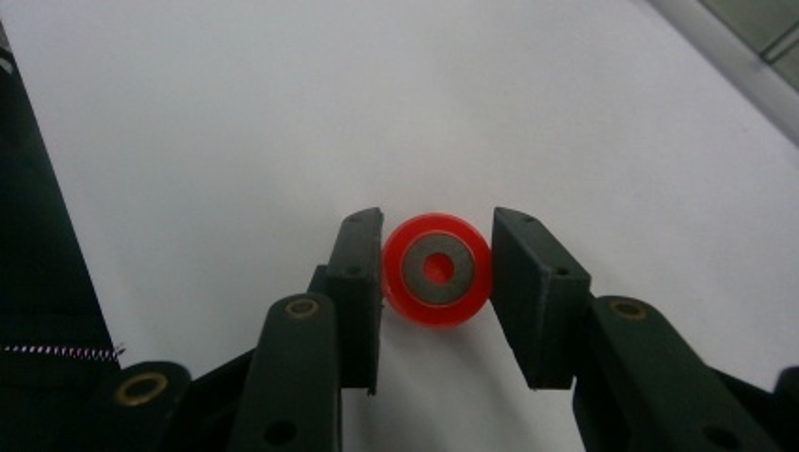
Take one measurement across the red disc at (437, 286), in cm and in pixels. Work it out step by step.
Actual size ≈ 2.4 cm
Opposite edges: (437, 213), (437, 326)
Size in the image = 326 - 213 = 113 px
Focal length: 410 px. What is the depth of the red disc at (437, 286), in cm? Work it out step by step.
Distance from the camera = focal length × actual size / size in the image = 410 × 2.4 / 113 = 8.7 cm
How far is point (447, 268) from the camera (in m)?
0.089
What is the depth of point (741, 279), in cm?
12.4
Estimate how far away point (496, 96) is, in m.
0.146
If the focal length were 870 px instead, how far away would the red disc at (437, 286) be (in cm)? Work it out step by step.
Distance from the camera = focal length × actual size / size in the image = 870 × 2.4 / 113 = 18.5 cm
